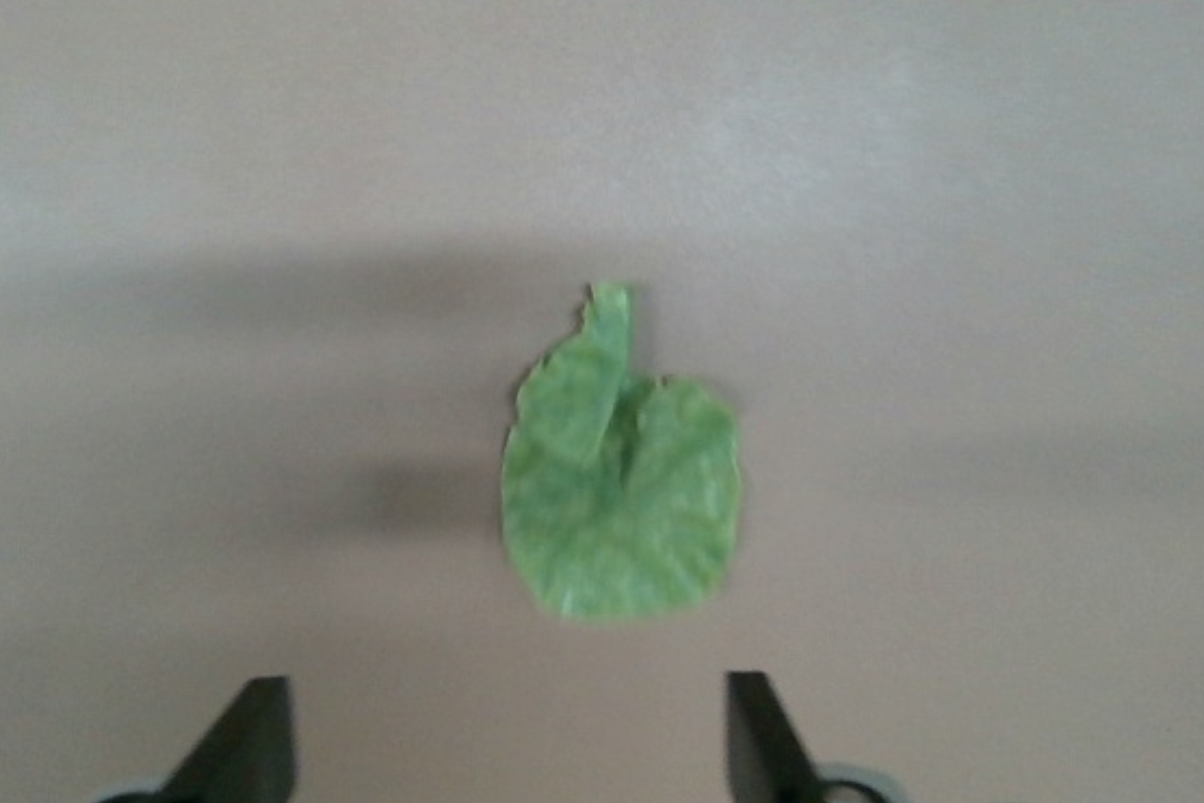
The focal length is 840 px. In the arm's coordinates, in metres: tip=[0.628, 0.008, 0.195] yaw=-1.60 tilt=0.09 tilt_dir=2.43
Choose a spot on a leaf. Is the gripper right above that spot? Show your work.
Leaf: at (620, 459)
Where the gripper would land: (562, 445)
Gap right in the image ~ 0.024 m
Gap up in the image ~ -0.007 m
Image right, in the arm's axes = (cos(yaw), sin(yaw)) = (cos(-1.60), sin(-1.60)) = (-0.029, -1.000)
Image up, in the arm's axes = (-sin(yaw), cos(yaw)) = (1.000, -0.029)
Move = gap right * image right + gap up * image up = 0.024 * (-0.029, -1.000) + (-0.007) * (1.000, -0.029) = (-0.008, -0.024) m
New position = tip + move = (0.628, 0.008) + (-0.008, -0.024) = (0.620, -0.016) m
Length of the move = sqrt((-0.008)**2 + (-0.024)**2) = 0.025 m
Lined up (within 0.02 m)? 0.025 >= 0.02, so no
